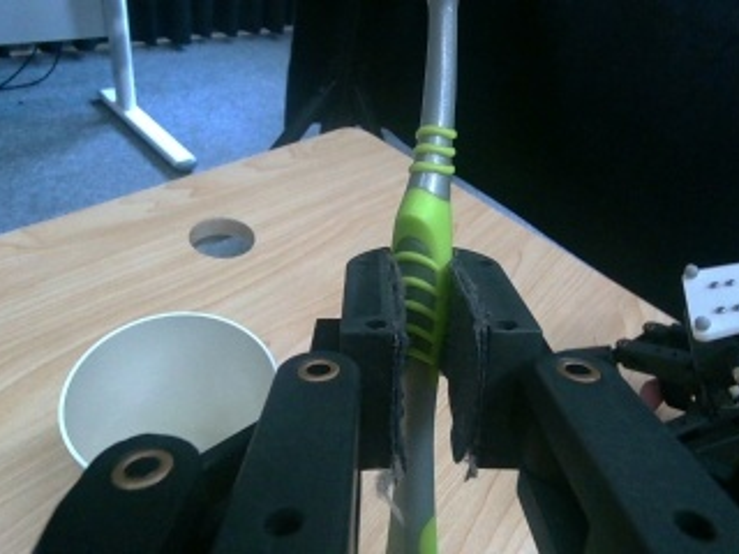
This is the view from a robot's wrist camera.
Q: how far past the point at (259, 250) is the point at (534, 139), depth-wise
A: 902 mm
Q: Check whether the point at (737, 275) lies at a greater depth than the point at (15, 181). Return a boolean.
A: False
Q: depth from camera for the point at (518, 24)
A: 1217 mm
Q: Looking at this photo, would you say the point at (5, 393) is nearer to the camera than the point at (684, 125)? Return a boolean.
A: True
